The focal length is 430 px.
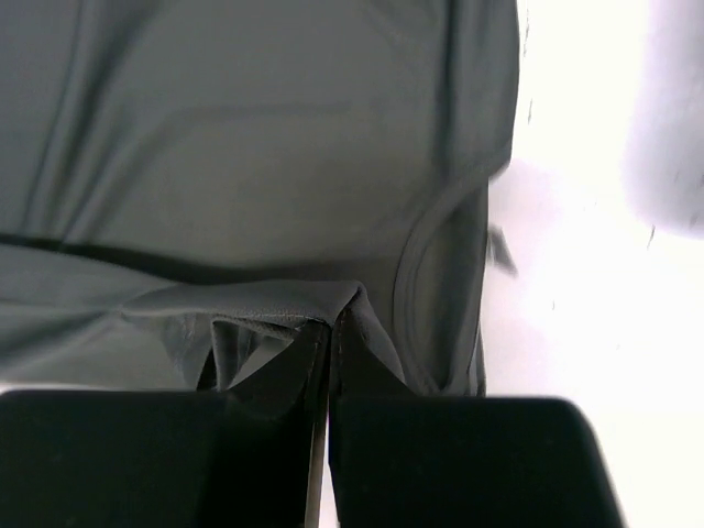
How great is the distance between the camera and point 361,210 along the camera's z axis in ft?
0.795

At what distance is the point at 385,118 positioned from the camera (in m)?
0.227

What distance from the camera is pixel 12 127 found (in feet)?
0.755

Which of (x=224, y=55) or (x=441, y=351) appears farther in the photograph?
(x=441, y=351)

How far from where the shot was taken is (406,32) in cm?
21.4

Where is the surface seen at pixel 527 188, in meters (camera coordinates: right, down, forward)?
(0.097, -0.045, 0.238)

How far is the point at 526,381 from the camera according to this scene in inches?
10.86

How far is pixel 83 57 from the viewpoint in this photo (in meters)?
0.219

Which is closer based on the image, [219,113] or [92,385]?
[219,113]

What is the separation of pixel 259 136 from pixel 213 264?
78 millimetres

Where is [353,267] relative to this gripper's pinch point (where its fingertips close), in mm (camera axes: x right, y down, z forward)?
(7, -18, 103)

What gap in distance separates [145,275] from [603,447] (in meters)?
0.319

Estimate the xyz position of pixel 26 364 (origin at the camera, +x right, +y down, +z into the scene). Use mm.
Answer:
(-201, 58, 263)

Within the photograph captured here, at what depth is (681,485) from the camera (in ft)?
0.991

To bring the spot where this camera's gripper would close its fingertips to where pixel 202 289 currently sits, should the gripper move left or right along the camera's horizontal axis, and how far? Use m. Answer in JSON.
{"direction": "left", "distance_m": 0.080}

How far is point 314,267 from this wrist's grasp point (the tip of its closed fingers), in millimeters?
107

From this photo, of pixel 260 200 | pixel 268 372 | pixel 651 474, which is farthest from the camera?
pixel 651 474

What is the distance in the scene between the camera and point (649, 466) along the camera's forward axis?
0.975 ft

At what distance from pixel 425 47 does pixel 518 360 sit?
190 millimetres

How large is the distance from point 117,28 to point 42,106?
0.195ft

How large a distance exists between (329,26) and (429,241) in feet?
0.405

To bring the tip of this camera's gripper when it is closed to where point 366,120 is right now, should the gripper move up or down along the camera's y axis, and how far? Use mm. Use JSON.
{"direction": "up", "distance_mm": 96}

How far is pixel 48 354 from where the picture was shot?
0.854ft

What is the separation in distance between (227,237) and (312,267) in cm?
5.2

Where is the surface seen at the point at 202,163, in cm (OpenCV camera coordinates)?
(-8.2, -5.9, 23.5)

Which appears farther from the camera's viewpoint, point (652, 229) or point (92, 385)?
point (92, 385)

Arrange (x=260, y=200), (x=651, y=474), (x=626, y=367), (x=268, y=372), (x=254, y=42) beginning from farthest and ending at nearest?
(x=651, y=474) → (x=626, y=367) → (x=260, y=200) → (x=254, y=42) → (x=268, y=372)
